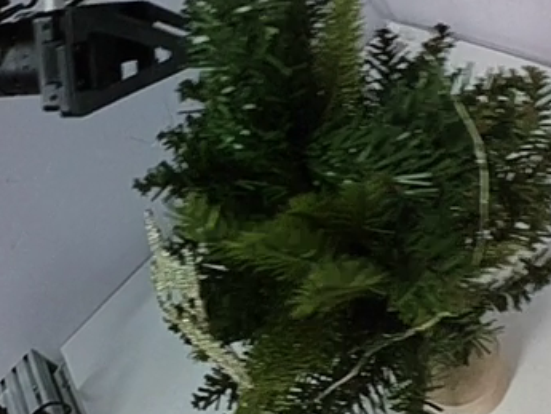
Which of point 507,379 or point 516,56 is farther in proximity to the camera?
point 516,56

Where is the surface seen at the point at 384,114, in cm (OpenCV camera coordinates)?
(4.5, -3.8, 22.0)

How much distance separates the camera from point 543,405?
392 millimetres

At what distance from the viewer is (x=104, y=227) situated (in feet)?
2.317

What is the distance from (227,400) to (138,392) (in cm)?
37.3

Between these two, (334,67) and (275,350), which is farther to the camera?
(334,67)

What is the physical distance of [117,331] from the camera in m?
0.702

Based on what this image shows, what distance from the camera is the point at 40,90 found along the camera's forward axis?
31.8cm

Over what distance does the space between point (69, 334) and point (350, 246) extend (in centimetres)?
65.9

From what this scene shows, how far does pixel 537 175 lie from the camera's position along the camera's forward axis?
217mm

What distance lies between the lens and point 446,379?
0.403 m

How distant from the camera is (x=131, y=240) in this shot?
737 mm

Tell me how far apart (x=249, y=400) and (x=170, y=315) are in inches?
2.61

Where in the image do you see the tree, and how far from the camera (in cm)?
(353,187), 18.2 cm

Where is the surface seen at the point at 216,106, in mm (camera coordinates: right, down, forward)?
(-22, -37, 200)

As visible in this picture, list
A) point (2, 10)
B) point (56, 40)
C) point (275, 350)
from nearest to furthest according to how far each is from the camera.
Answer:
point (275, 350)
point (56, 40)
point (2, 10)

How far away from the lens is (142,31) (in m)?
0.301
